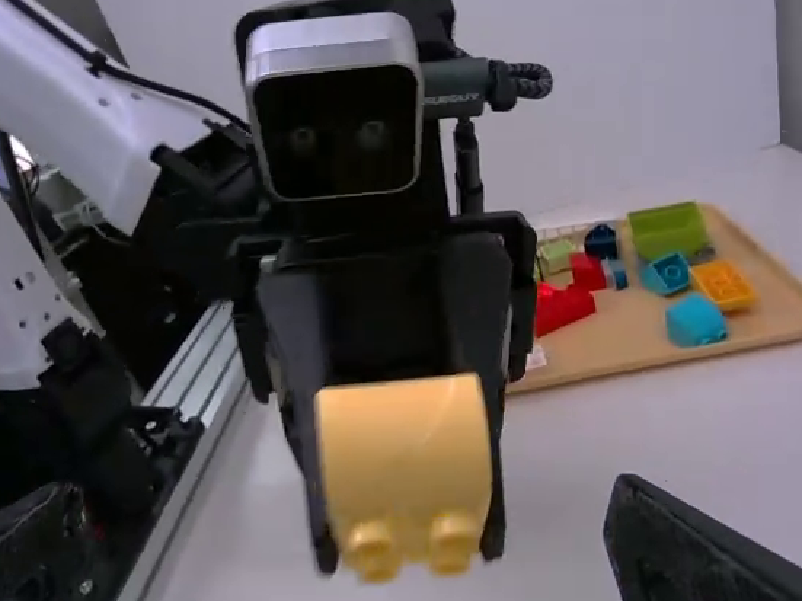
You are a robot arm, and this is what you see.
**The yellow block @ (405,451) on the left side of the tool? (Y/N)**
N.

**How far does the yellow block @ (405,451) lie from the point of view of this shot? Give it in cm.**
11.4 centimeters.

